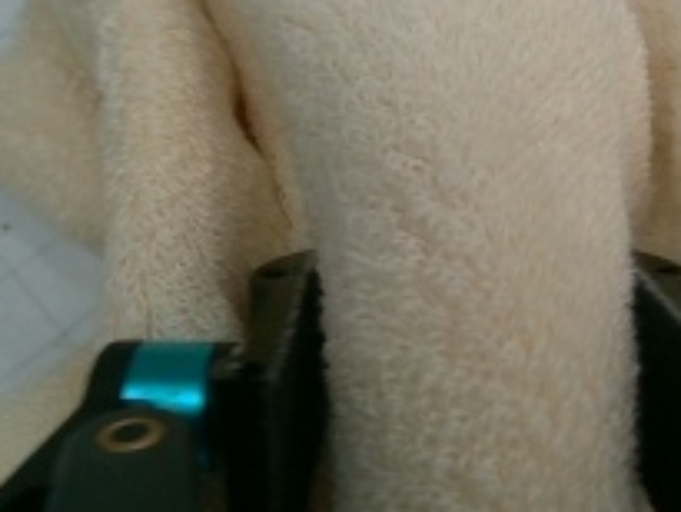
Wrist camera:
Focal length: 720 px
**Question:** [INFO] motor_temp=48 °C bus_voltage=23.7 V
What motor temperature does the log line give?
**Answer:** 48 °C

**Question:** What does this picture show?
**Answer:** It shows a close-up of a black gripper with its jaws on either side of a fold of cream, towel-like fabric.

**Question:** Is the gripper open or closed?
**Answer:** Open, with fabric between its jaws

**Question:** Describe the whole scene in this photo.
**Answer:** A cream-coloured, fluffy fabric that looks like a towel fills most of the view, with a thick fold of it sitting between the dark jaws of a gripper. The gripper has a shiny teal part and a brass-coloured ring on its left side. A pale surface with thin grid-like lines shows at the left edge.

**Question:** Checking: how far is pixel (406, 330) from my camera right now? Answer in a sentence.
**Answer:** I'd estimate 8.3 cm.

